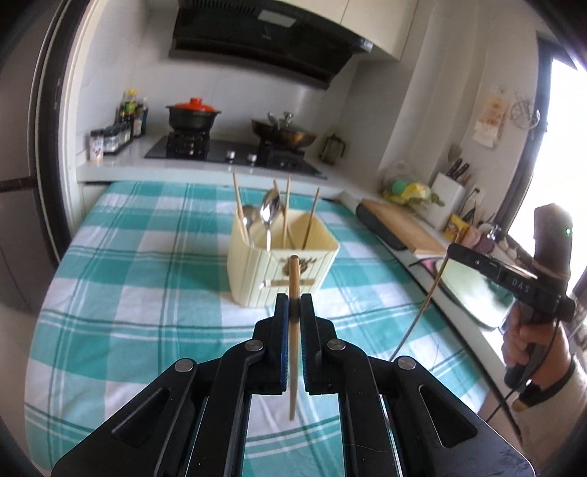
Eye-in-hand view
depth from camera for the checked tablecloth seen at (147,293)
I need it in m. 0.311
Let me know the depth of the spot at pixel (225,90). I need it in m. 0.960
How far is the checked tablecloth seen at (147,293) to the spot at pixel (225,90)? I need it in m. 1.106
